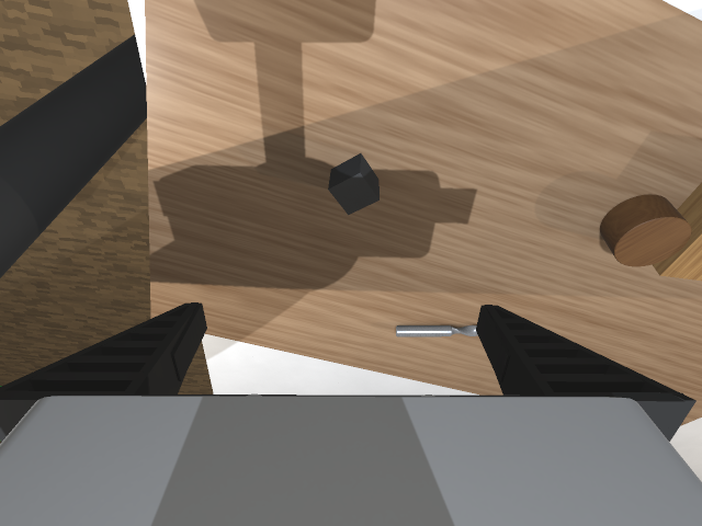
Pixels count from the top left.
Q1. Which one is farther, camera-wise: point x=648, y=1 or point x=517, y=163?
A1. point x=517, y=163

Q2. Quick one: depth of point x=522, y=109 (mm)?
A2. 237

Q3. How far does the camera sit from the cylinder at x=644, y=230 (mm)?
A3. 265

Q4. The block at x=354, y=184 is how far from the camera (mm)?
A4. 251

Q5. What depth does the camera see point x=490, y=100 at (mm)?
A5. 234

